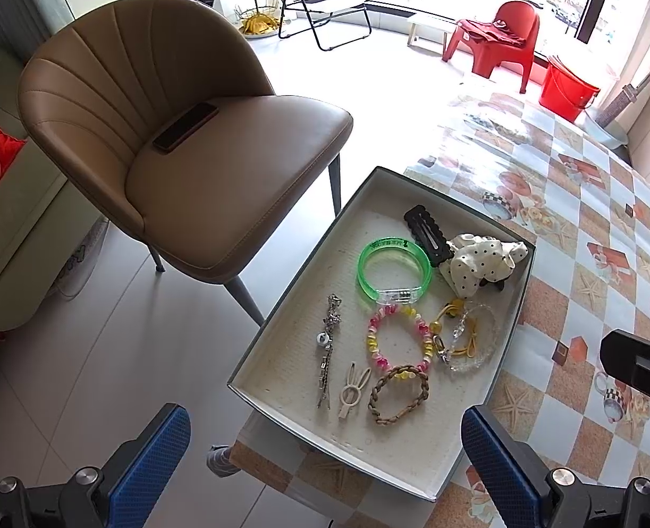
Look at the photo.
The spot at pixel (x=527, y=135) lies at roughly 47 cm from the camera.
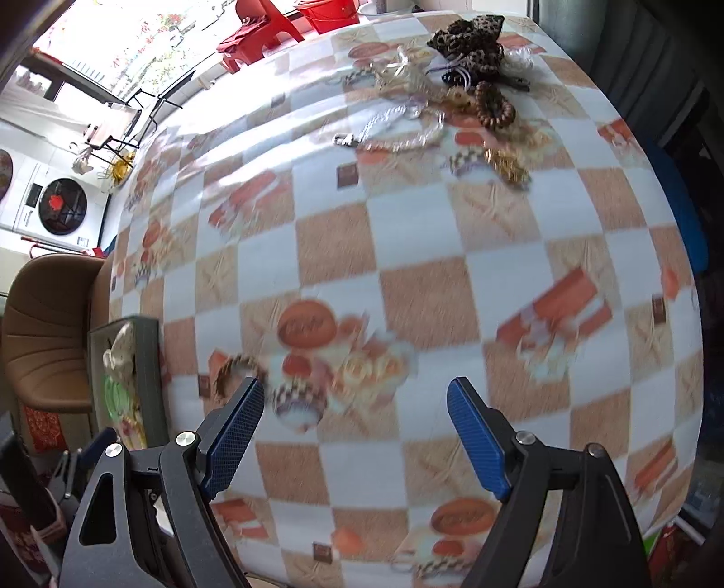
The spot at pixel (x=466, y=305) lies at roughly 19 cm from the camera.
